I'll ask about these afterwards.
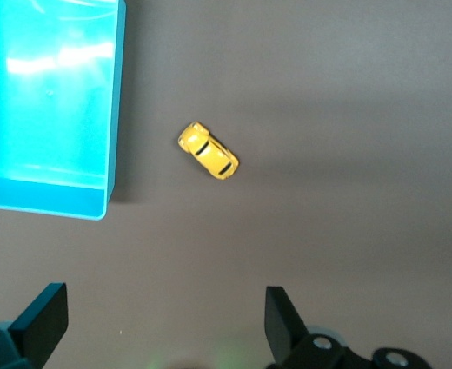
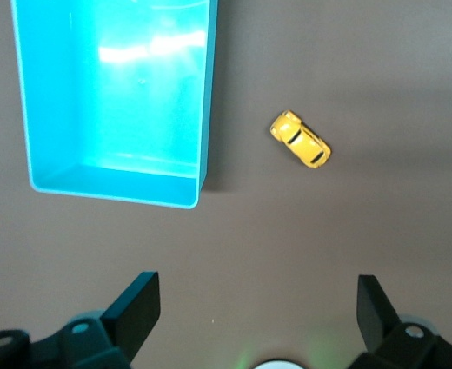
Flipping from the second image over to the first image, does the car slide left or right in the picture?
left

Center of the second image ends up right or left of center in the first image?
left

